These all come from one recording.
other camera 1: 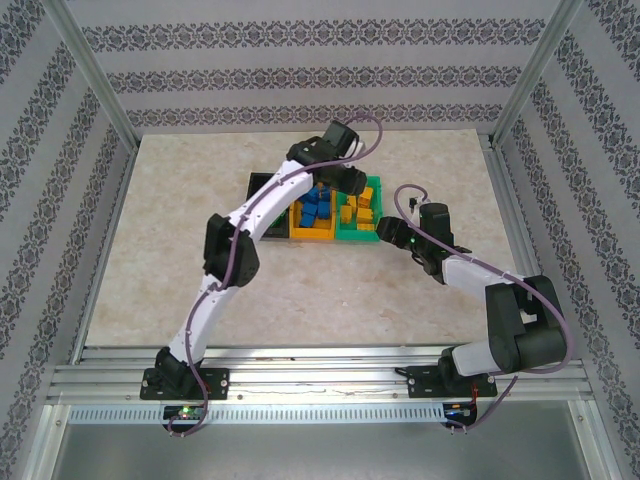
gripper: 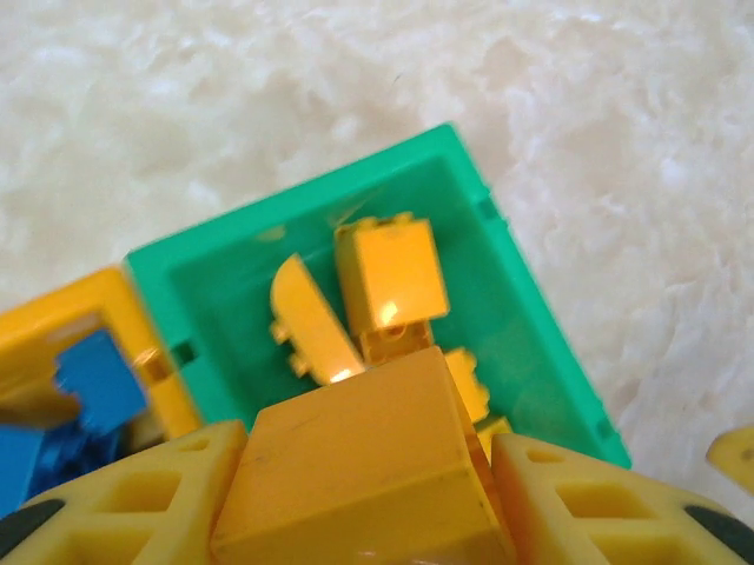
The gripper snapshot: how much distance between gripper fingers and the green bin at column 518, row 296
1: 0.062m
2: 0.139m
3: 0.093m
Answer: 3
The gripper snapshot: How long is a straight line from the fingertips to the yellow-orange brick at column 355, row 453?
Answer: 0.022m
